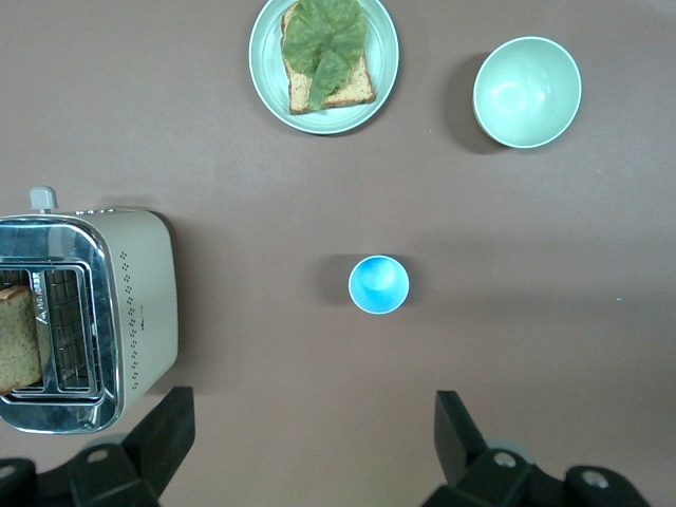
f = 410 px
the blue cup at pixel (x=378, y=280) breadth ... 8.1cm
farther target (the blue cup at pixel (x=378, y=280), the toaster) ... the blue cup
